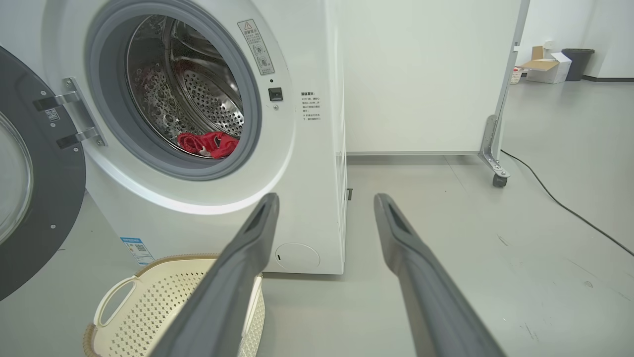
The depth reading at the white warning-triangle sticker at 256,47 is 34.6 cm.
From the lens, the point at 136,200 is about 50.7 cm away.
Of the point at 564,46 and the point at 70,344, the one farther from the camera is the point at 564,46.
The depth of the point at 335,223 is 48.0 cm.
